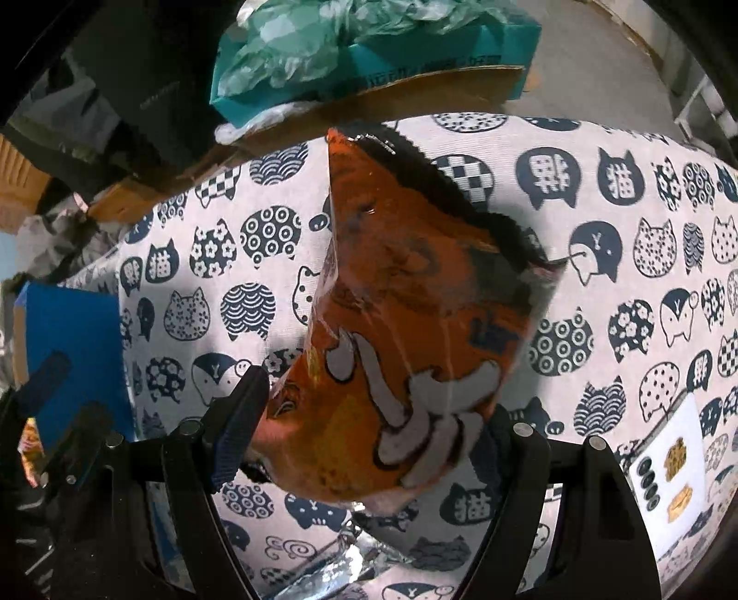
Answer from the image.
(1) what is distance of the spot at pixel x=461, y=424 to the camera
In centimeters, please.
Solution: Approximately 6.5 cm.
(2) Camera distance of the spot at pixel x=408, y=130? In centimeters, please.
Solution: Somewhere near 12.9 cm.
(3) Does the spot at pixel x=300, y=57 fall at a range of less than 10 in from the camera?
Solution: yes
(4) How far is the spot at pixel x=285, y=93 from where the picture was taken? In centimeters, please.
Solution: Somewhere near 20.7 cm.
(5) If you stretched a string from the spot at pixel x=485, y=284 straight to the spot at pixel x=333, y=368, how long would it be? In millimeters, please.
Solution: That's roughly 54 mm.
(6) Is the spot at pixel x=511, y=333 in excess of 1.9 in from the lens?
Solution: yes
